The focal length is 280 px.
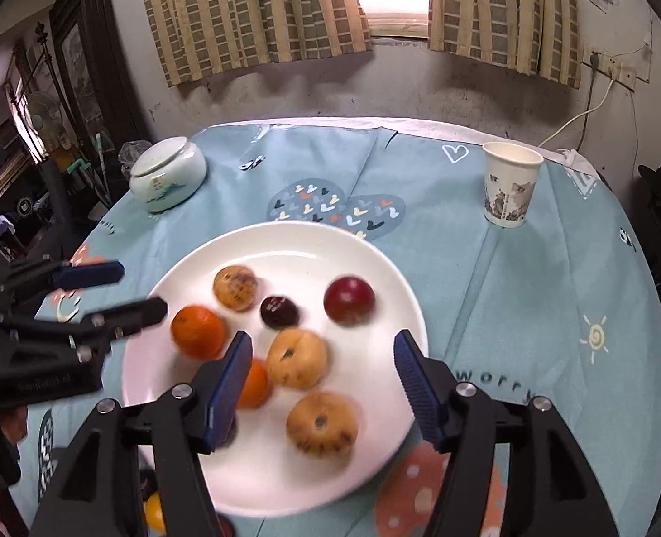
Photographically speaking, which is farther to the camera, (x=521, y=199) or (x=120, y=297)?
(x=120, y=297)

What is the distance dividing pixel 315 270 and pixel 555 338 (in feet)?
0.762

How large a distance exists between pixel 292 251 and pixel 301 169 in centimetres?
17.5

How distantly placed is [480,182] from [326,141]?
25.4 centimetres

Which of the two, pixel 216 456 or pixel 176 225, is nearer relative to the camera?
pixel 216 456

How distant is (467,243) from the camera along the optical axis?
262 millimetres

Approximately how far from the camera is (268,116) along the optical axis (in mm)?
1004

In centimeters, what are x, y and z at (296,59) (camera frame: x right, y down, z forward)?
(-9.9, -62.4, 65.9)

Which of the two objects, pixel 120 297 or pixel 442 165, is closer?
pixel 120 297

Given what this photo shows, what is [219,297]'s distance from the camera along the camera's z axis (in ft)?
0.738

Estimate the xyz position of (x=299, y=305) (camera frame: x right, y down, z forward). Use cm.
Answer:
(-2.7, 3.2, 24.0)

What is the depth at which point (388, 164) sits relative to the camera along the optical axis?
14.34 inches

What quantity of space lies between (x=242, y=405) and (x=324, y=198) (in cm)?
25.6

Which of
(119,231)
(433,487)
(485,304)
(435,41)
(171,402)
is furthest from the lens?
(435,41)

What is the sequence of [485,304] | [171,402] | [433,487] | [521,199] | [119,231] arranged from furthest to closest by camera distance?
[119,231], [521,199], [485,304], [433,487], [171,402]

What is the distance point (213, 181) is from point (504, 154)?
407mm

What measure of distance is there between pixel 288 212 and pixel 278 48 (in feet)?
2.128

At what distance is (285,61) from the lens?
0.648 meters

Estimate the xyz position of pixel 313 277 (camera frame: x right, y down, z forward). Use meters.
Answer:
(-0.015, 0.008, 0.253)

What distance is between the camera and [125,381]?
0.581 ft

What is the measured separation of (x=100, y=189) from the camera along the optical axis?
1.340 meters

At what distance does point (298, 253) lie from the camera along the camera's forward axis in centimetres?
26.6

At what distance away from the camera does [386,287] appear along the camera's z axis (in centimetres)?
21.7
